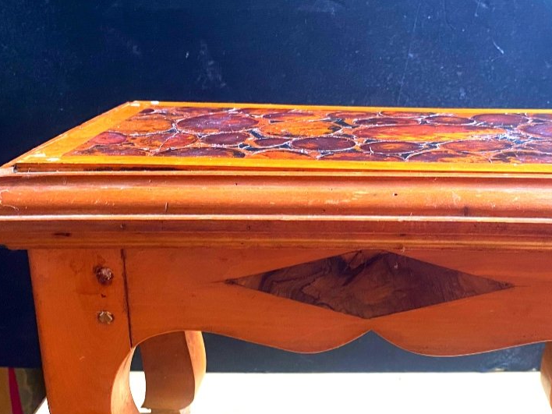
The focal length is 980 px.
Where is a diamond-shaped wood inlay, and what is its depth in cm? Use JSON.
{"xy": [369, 284], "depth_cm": 47.4}
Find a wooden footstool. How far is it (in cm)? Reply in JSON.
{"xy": [386, 272], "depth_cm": 47.3}
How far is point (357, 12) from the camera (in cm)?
68.6
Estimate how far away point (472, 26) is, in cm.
69.2
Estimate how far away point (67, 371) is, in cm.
48.9
